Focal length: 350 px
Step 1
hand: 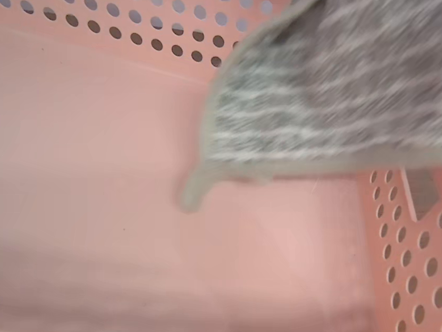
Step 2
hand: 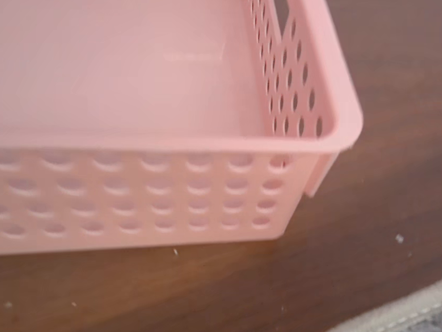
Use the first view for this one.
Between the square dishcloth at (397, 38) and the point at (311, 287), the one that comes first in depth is the square dishcloth at (397, 38).
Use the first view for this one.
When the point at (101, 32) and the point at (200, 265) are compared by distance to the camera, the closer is the point at (200, 265).
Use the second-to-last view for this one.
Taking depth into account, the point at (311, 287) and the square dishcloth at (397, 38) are thirteen centimetres apart.
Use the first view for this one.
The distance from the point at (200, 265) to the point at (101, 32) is twenty centimetres.
